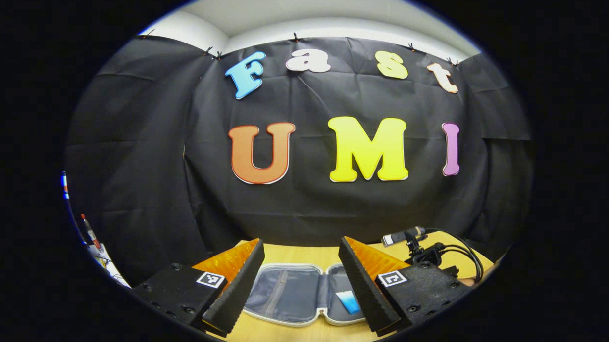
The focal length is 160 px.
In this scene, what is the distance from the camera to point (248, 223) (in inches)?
24.78

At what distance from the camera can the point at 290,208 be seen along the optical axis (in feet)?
1.958

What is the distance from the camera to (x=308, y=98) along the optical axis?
22.95 inches

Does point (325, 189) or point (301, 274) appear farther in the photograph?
point (325, 189)

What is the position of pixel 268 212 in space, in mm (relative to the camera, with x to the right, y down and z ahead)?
(-150, 192, 611)

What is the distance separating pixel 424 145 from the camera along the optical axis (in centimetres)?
49.6

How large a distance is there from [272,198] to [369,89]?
25.97 inches

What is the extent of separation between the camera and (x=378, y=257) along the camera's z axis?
0.090 metres

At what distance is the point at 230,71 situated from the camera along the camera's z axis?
614 mm

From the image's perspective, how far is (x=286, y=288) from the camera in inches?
11.97

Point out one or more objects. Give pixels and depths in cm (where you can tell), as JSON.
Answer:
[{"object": "tube", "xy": [348, 301]}, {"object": "open suitcase", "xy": [291, 294]}, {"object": "black cloth wall", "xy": [306, 201], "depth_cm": 58.5}]

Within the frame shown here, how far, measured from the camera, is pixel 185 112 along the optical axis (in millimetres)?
567

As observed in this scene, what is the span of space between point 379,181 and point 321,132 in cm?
30.3

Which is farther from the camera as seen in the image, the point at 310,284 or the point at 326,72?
the point at 326,72

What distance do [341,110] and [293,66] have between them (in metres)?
0.345

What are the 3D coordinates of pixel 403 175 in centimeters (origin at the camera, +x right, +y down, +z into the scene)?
(38.1, 1.7, 51.6)

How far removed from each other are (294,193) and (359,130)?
0.368 meters
